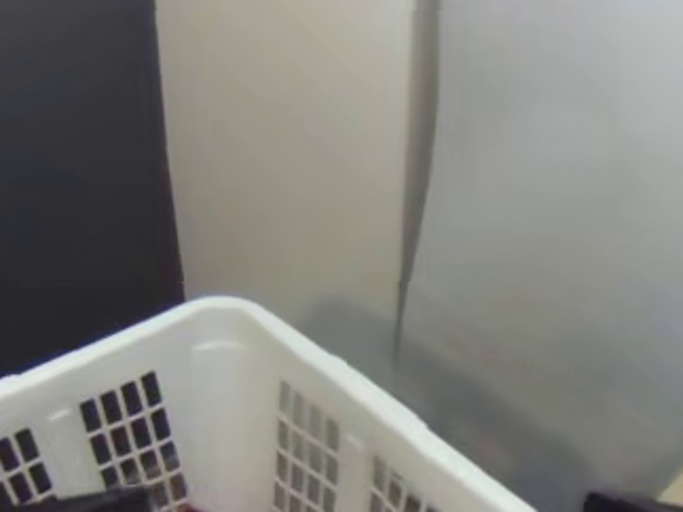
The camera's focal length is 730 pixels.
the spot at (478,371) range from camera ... 30 in
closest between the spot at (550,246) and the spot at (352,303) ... the spot at (550,246)
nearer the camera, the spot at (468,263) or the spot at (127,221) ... the spot at (468,263)
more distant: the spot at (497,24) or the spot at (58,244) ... the spot at (58,244)
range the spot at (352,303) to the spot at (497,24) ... 17 in
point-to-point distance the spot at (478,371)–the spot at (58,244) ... 28 in
